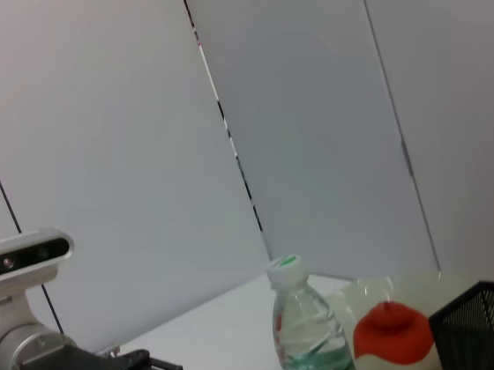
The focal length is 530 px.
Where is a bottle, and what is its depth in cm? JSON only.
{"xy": [313, 361], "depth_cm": 42.9}
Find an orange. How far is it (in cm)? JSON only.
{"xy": [392, 330], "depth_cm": 54.0}
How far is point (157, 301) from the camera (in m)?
0.955
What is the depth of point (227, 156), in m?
1.004
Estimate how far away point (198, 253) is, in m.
0.984
